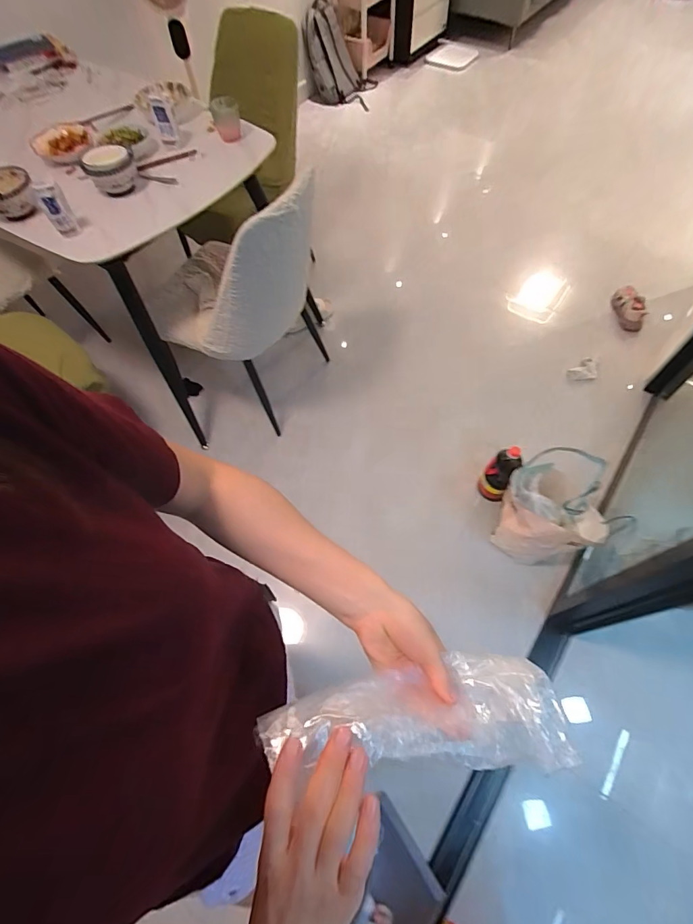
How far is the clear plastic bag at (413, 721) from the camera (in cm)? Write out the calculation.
Edge pixels: (258, 719), (564, 721)
Real size ≈ 25.9 cm
Apparent size = √((564 − 258)² + (721 − 719)²) = 306 px
Focal length ≈ 430 px
Depth = focal length × real size ÷ apparent size = 430 × 25.9 ÷ 306 = 36.4 cm
